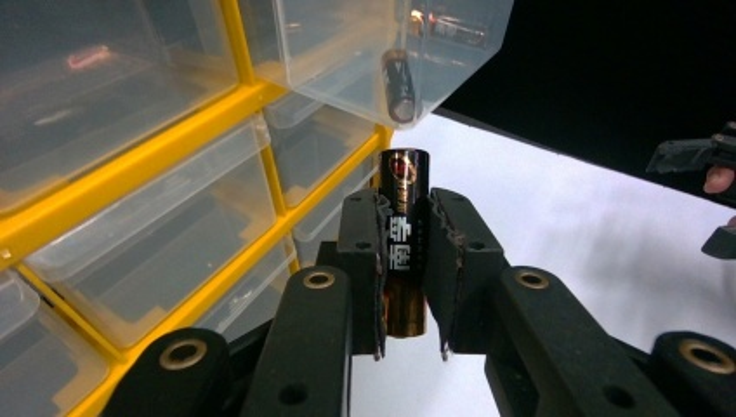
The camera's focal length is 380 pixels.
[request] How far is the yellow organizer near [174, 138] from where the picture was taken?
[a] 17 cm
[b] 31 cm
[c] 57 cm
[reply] a
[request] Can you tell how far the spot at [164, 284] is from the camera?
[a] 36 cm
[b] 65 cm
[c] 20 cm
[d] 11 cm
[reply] c
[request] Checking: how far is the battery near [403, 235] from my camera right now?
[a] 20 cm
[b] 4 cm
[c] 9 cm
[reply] c
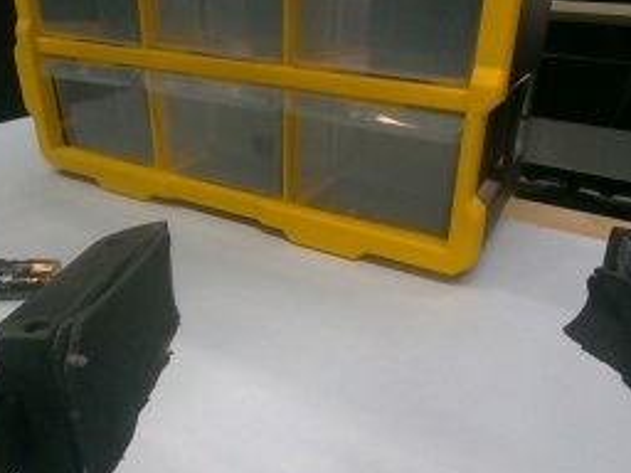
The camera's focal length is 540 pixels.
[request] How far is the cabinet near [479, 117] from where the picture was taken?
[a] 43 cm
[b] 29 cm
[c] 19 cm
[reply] b
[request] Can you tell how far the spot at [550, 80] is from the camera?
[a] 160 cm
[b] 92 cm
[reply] a
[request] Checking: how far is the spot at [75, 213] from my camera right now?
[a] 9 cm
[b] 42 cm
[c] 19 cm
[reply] b
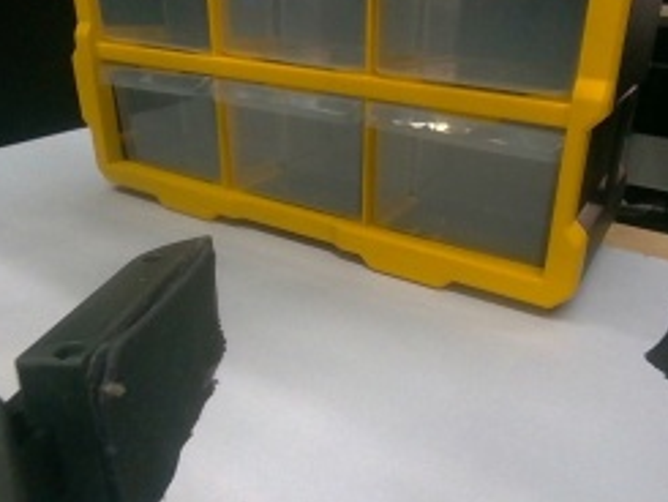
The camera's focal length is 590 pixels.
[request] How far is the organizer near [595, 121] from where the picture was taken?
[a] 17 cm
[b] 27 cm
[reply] b
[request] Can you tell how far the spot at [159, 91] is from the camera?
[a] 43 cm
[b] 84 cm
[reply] a
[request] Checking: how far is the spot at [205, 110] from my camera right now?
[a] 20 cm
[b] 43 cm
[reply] b
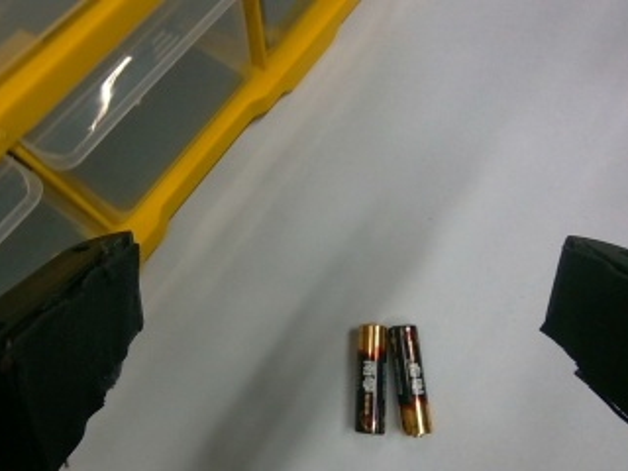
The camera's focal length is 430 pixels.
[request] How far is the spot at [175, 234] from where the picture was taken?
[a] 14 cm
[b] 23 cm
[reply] b
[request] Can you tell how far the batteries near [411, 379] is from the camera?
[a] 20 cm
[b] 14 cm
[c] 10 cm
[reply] a
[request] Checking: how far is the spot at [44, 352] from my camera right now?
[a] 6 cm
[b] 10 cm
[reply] a
